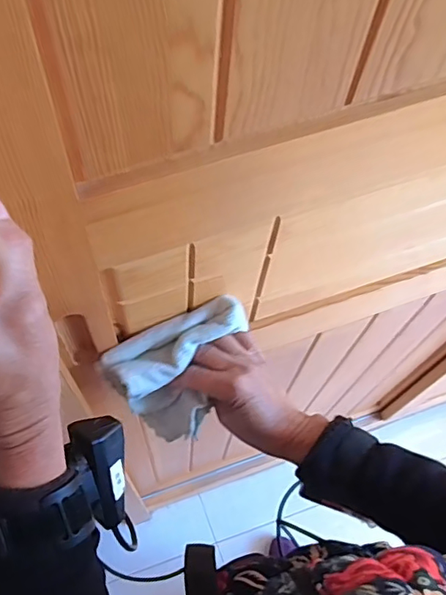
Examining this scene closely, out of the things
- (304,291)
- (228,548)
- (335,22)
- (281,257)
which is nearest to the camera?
(335,22)

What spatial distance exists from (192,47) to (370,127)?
0.512ft

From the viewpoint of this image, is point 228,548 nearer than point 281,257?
No

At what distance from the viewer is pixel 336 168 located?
1.296 feet

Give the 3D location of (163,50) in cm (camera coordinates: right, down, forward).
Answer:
(-3.0, -11.0, 25.7)

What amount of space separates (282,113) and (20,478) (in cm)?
25.3

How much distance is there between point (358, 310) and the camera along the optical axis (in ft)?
2.228

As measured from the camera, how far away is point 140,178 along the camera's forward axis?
32.8 centimetres

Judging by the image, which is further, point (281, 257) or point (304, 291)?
point (304, 291)

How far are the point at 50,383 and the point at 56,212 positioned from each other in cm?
10.4

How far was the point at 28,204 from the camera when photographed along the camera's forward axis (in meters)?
0.293

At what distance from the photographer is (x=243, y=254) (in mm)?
450

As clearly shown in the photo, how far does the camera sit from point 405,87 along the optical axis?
358 mm

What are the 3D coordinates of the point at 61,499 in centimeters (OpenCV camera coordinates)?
(-9.0, 11.3, 27.0)

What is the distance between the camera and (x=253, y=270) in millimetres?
483

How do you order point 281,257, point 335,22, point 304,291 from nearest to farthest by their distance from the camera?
point 335,22 → point 281,257 → point 304,291

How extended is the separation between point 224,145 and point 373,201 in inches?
6.51

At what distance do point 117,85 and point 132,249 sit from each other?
13.5 centimetres

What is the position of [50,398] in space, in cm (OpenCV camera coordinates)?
(-9.3, 5.5, 26.4)

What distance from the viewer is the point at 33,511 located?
0.256m

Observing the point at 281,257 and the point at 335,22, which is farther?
the point at 281,257

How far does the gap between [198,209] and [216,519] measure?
3.823 ft

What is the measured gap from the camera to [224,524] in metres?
1.340
